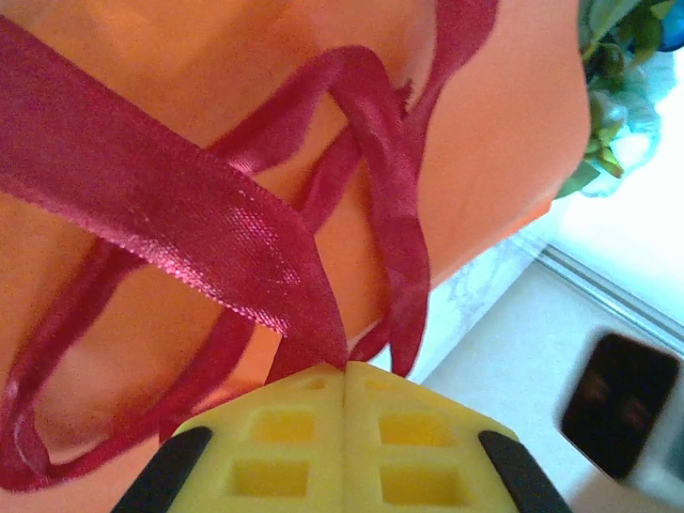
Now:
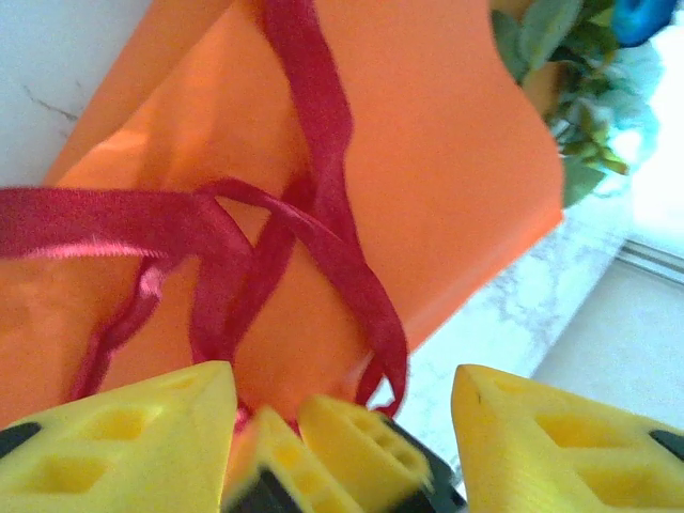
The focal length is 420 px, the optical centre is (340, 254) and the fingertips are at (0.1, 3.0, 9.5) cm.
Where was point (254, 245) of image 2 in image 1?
[317, 160]
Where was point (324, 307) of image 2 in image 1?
[352, 256]
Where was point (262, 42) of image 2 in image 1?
out of view
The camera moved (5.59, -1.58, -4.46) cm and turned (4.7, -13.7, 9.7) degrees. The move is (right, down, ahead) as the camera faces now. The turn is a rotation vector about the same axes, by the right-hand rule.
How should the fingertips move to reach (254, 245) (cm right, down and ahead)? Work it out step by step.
Same point in image 1: (317, 160)
Lens distortion: small
With the camera's turn undone = (317, 160) rotated by (-4.7, 13.7, -9.7) degrees = (405, 191)
Shift in x = 405 - 254 = 151 px
Pixels from centre = 405 - 340 = 65 px
Depth = (focal length * move right - pixels from centre * move ahead) / shift = (420 * 5.59 - 65 * (-4.46)) / 151 = (2347.8 - (-289.9)) / 151 = 2637.7 / 151 = 17.5 cm
Right of the camera = (x - centre x) * depth / focal length = (254 - 340) * 17.5 / 420 = -3.6 cm
Down from the camera = (y - centre y) * depth / focal length = (245 - 254) * 17.5 / 420 = -0.4 cm
Offset = (right, down, depth) - fingertips = (-3.6, -0.4, 17.5) - (0.1, 3.0, 9.5) = (-3.7, -3.4, 8.0) cm
Between the fingers? no
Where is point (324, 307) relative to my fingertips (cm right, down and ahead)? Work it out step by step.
Same point in image 1: (352, 256)
Lens distortion: small
With the camera's turn undone = (352, 256) rotated by (-4.7, 13.7, -9.7) degrees = (458, 280)
Shift in x = 458 - 324 = 134 px
Pixels from centre = 458 - 340 = 118 px
Depth = (focal length * move right - pixels from centre * move ahead) / shift = (420 * 5.59 - 118 * (-4.46)) / 134 = (2347.8 - (-526.28)) / 134 = 2874.08 / 134 = 21.4 cm
Right of the camera = (x - centre x) * depth / focal length = (324 - 340) * 21.4 / 420 = -0.8 cm
Down from the camera = (y - centre y) * depth / focal length = (307 - 254) * 21.4 / 420 = 2.7 cm
Offset = (right, down, depth) - fingertips = (-0.8, 2.7, 21.4) - (0.1, 3.0, 9.5) = (-0.9, -0.3, 11.9) cm
Between the fingers? no
